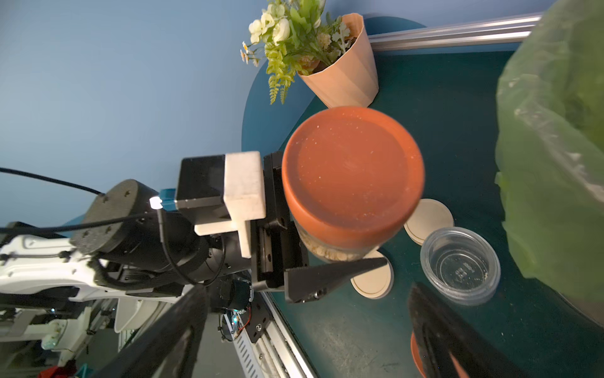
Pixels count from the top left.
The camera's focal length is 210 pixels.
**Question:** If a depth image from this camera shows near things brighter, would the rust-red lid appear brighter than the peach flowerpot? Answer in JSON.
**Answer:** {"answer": "yes"}

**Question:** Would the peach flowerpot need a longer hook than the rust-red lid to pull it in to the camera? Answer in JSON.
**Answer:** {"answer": "yes"}

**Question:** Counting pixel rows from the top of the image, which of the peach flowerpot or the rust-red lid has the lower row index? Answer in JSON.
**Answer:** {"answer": "the peach flowerpot"}

